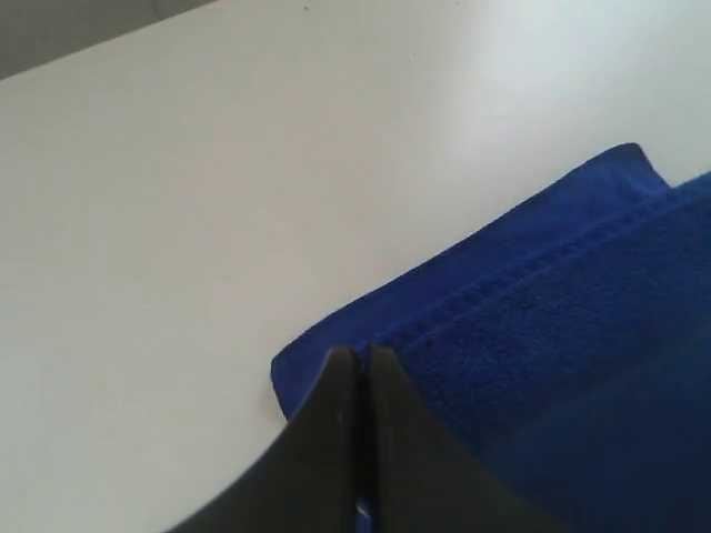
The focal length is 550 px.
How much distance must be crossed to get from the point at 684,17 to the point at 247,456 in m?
0.473

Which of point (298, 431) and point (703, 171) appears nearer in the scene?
point (298, 431)

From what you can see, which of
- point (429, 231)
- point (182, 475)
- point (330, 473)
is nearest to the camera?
point (330, 473)

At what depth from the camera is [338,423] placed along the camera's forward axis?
0.278 ft

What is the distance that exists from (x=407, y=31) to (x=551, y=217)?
203 mm

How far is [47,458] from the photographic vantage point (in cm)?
31.0

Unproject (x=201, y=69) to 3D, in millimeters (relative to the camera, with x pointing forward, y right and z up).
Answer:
(435, -120, 136)

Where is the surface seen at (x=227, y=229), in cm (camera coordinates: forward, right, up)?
(37.4, -8.6, 0.9)

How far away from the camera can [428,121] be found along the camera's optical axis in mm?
412

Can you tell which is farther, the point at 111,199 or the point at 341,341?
the point at 111,199

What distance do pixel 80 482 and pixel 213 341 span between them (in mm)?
102

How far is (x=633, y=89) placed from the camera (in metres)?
0.422

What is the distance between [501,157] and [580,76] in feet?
0.342

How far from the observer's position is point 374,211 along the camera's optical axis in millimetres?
378

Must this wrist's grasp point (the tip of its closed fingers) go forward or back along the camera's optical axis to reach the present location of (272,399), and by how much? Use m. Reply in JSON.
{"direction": "forward", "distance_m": 0.205}

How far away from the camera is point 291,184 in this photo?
1.276ft

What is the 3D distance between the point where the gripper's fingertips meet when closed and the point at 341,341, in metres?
0.206

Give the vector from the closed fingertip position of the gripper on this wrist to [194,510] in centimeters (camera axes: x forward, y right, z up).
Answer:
(17.9, -8.7, -11.3)

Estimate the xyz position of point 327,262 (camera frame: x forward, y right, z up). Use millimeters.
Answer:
(361, -18, -14)

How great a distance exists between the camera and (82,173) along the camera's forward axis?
1.290 feet

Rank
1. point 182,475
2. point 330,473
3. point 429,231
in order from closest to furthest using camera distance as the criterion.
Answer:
point 330,473 → point 182,475 → point 429,231

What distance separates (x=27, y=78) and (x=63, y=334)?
0.218m

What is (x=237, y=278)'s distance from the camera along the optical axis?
35.8cm

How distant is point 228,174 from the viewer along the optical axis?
39.3cm

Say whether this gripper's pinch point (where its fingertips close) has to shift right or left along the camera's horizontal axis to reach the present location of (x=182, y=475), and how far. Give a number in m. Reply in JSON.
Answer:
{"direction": "left", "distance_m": 0.096}

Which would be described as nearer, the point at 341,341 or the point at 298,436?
the point at 298,436

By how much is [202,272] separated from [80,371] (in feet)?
0.299
